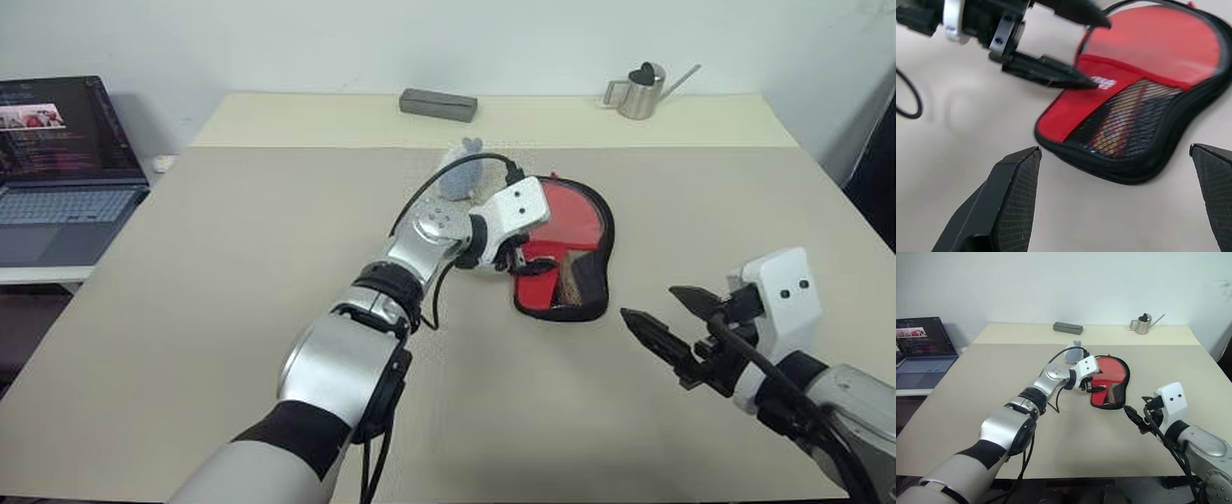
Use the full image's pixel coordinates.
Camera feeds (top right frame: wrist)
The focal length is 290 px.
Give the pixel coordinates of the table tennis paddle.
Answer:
(1162, 38)

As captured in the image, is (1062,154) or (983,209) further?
(1062,154)

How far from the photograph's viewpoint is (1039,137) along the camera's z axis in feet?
0.800

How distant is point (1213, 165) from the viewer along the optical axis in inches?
3.39

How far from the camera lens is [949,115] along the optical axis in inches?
11.47

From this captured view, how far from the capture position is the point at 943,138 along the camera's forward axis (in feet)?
0.902

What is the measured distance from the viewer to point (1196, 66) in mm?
253

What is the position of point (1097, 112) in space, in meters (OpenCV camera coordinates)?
(0.028, -0.011, 0.242)

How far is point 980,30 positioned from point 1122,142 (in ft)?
0.461

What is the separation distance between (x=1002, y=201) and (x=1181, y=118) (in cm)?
19.4

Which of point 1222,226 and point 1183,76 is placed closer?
point 1222,226

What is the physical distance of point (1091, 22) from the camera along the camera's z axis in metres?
0.270

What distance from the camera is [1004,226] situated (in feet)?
0.218

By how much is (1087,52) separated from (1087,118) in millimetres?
85

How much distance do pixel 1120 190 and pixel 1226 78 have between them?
0.141m

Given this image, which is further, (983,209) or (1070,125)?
(1070,125)

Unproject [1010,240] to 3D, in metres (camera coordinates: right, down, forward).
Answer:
(-0.013, 0.028, 0.070)

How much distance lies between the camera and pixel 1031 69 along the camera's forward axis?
0.244 meters
